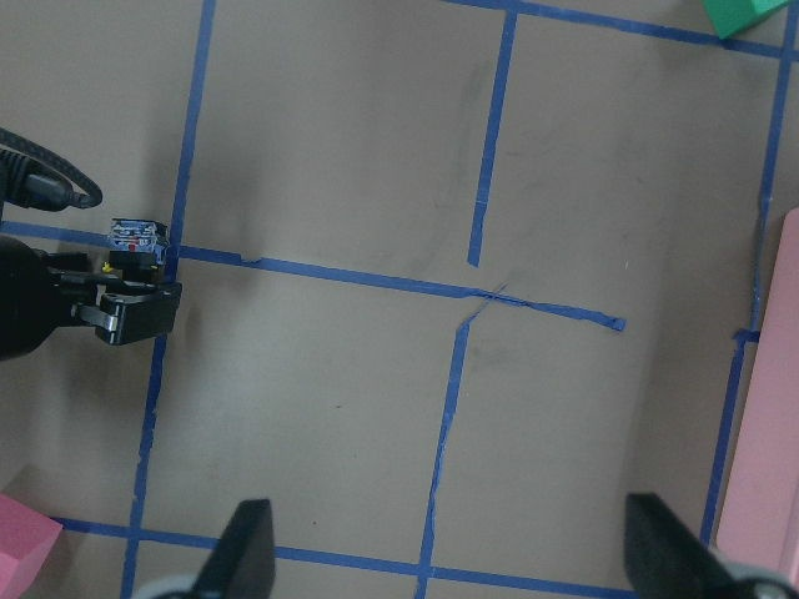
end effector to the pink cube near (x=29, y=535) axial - 266 mm
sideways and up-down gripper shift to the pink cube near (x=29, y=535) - Left by 302 mm / down by 152 mm
